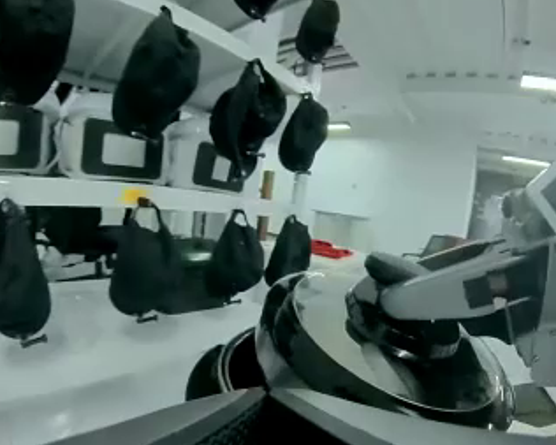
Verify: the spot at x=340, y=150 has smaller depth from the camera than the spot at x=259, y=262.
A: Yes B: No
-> B
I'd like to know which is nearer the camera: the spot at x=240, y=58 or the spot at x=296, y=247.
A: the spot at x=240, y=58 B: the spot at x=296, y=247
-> A
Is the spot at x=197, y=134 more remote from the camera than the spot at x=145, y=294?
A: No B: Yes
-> B
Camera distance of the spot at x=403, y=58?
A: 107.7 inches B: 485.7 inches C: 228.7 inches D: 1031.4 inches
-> A
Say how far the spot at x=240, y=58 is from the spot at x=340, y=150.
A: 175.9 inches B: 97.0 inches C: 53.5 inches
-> A
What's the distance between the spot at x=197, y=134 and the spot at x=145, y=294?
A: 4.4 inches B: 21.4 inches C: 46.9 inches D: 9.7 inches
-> B
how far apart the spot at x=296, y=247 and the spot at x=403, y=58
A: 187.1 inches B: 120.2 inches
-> B
